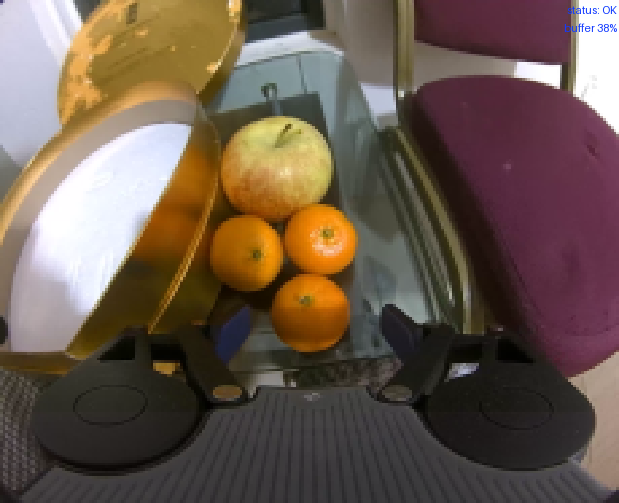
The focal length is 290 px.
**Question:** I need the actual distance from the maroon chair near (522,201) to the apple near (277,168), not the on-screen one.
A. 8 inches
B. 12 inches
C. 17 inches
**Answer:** A.

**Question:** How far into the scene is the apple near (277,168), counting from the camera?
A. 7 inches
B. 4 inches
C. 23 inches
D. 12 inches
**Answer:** A.

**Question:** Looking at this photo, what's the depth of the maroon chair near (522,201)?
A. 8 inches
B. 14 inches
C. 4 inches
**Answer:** A.

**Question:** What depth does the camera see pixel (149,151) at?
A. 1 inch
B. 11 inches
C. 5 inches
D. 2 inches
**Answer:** B.

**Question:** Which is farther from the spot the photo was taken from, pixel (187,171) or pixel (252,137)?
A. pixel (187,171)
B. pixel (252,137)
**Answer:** B.

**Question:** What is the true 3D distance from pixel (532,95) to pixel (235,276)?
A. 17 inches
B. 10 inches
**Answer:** A.

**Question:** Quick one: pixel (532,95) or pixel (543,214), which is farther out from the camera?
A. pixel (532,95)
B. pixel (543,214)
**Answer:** A.

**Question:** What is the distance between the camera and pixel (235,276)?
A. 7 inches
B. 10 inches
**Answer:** A.

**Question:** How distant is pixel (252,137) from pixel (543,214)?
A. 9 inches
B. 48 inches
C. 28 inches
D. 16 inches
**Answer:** A.

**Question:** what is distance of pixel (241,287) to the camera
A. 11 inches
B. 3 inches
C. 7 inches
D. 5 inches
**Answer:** C.

